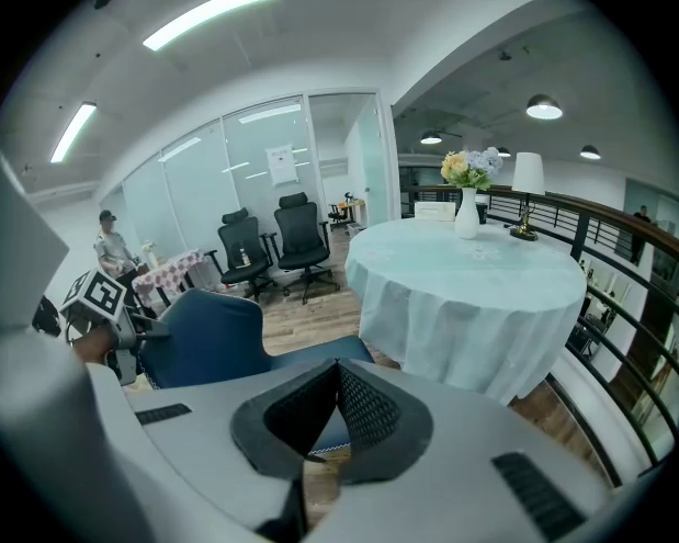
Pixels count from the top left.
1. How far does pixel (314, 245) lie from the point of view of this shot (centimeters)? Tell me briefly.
Looking through the camera, pixel (314, 245) is about 192.4 cm away.
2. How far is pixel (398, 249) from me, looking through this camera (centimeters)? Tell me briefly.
From the lens, pixel (398, 249) is about 55.5 cm away.
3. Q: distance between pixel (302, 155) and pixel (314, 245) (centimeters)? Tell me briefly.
Pixel (302, 155) and pixel (314, 245) are 116.3 cm apart.
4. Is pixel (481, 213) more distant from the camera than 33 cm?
yes
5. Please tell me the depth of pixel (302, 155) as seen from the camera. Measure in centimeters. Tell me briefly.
Pixel (302, 155) has a depth from the camera of 181.3 cm.
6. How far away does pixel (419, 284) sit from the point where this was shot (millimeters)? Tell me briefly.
Pixel (419, 284) appears at a camera distance of 353 mm.
